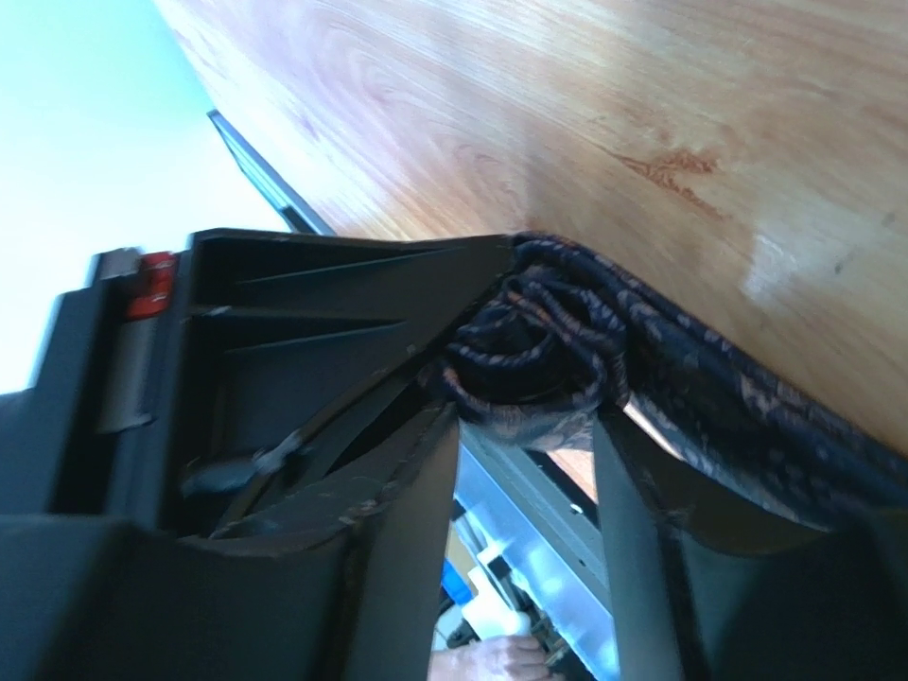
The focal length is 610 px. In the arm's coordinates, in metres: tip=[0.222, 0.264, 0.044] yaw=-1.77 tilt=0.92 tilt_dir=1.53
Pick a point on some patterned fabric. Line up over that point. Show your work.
Patterned fabric: at (580, 341)
Going straight down, the gripper lands at: (521, 408)
Offset right in the picture ≈ 0.002 m
Offset up in the picture ≈ 0.017 m
Picture right, in the arm's axes = (cos(yaw), sin(yaw)) = (cos(-1.77), sin(-1.77)) = (-0.198, -0.980)
Picture up, in the arm's axes = (-sin(yaw), cos(yaw)) = (0.980, -0.198)
Move = offset right · picture right + offset up · picture up = 0.002 · (-0.198, -0.980) + 0.017 · (0.980, -0.198) = (0.016, -0.005) m
Target = tip + move = (0.222, 0.264) + (0.016, -0.005) = (0.238, 0.259) m
Length of the move = √(0.016² + (-0.005)²) = 0.017 m
Lined up before the move (within 0.02 m)? 0.017 < 0.02, so yes
